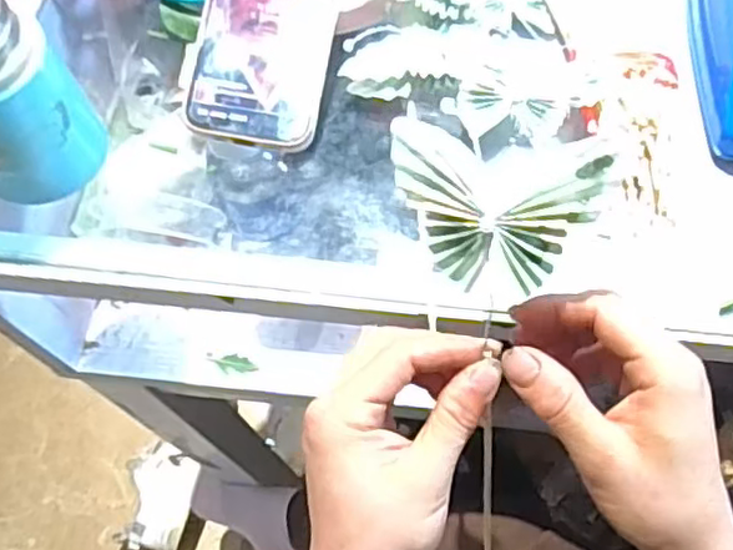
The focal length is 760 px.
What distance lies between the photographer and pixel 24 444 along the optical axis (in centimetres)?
121.4

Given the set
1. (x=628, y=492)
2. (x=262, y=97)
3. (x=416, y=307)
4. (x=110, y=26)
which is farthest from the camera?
(x=110, y=26)

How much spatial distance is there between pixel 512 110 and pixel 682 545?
25.7 centimetres

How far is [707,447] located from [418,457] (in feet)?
0.374

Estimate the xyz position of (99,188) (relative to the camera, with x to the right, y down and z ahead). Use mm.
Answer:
(-179, -58, 580)

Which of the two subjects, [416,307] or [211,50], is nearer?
[416,307]

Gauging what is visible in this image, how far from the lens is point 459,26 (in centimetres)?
46.3

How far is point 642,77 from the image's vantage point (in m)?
0.436

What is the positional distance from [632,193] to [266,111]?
0.705ft

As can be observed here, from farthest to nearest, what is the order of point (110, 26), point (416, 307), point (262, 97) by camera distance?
point (110, 26) → point (262, 97) → point (416, 307)

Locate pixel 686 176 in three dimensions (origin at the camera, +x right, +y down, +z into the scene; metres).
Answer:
(0.184, -0.057, 0.413)

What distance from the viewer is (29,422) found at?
122.8cm

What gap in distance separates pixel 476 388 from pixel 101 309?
39.1 cm

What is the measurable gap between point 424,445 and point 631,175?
0.216 meters

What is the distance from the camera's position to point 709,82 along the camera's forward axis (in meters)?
0.439

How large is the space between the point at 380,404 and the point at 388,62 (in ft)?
0.774

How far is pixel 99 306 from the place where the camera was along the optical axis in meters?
0.621

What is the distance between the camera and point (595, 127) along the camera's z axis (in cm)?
43.1

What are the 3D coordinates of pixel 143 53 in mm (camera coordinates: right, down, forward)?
(-158, -164, 624)

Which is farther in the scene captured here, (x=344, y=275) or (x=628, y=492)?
(x=344, y=275)

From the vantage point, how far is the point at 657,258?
1.332ft

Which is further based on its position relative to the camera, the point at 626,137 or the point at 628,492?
the point at 626,137

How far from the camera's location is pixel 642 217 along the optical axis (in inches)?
16.42
